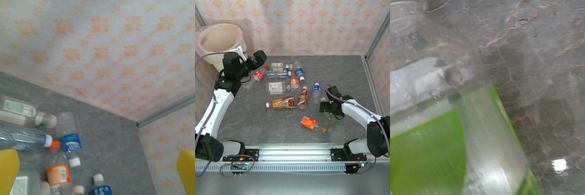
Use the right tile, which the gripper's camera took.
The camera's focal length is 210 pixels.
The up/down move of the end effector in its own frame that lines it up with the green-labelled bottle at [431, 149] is 2.6 centimetres up.
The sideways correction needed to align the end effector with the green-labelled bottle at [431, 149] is 1.9 centimetres left.
